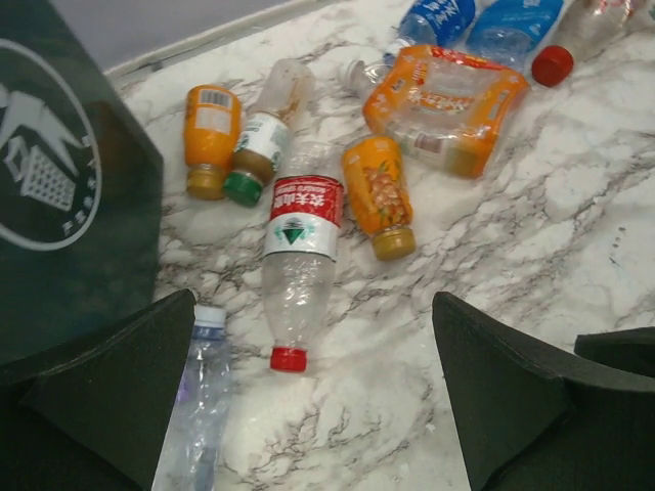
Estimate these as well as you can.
Question: If the red cap at pixel x=554, y=63 were removed, would the number of items to the left of the gripper, from the camera's view, go down?
Answer: no

Question: Which edge should a side-to-side scan start from, right or left, if the red cap at pixel x=554, y=63 is meant to come after the small orange bottle at pixel x=212, y=123?
Answer: left

Question: Nudging the small orange bottle at pixel x=212, y=123 sideways with fingers on its right side in the camera's view: toward the gripper or away from the gripper?
Answer: away from the gripper

